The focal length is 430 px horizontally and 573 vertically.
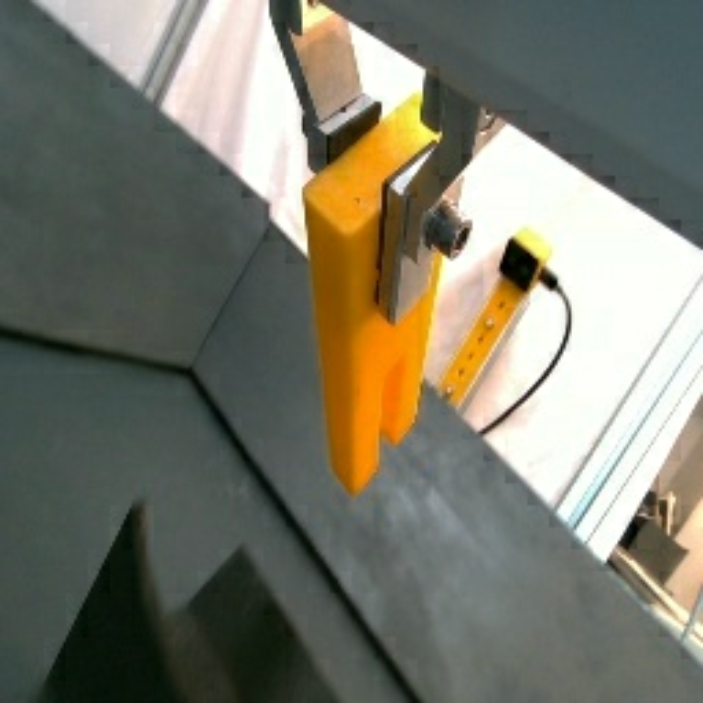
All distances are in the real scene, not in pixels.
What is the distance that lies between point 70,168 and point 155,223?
0.09m

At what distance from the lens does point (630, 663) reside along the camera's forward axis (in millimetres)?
363

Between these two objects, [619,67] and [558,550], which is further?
[558,550]

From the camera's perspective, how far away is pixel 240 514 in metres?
0.36

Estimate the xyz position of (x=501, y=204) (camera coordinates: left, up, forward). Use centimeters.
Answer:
(-21.9, 15.6, 59.5)

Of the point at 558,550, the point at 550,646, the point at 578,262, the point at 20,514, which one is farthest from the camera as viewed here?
the point at 578,262

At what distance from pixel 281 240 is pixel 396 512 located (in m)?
0.33

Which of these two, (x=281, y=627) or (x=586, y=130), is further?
(x=281, y=627)

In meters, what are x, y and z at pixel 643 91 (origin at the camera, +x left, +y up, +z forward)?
(-0.043, 0.028, 0.061)

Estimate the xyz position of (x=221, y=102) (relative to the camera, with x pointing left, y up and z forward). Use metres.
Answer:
(0.236, 0.365, 0.826)

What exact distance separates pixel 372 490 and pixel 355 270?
315 millimetres

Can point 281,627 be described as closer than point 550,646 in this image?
Yes

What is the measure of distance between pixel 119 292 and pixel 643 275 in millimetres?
571

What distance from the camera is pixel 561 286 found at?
1.608 ft

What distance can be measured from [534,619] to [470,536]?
2.82 inches

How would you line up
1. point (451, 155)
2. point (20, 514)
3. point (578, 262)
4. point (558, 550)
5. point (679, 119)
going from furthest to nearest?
point (578, 262) > point (558, 550) > point (20, 514) > point (451, 155) > point (679, 119)

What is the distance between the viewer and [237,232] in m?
0.55

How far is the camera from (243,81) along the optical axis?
2.655ft

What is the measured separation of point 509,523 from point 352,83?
0.38m

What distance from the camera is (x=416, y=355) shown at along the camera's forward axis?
19.9 cm

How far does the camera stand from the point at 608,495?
0.46 meters

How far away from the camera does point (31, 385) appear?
0.30 metres

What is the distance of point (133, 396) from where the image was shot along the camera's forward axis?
0.38 meters
